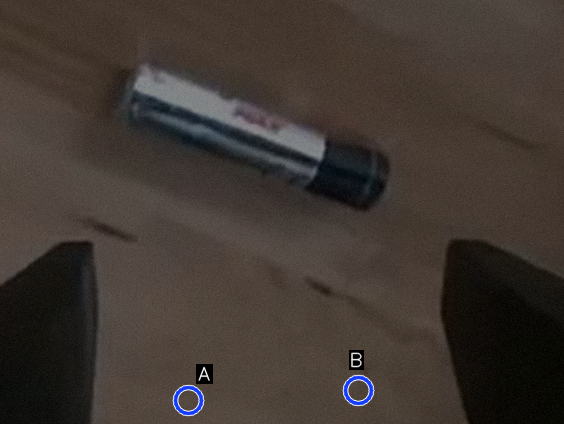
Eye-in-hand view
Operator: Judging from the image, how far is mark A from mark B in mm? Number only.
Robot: 31
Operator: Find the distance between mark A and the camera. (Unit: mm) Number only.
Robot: 164
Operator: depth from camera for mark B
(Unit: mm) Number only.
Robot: 170
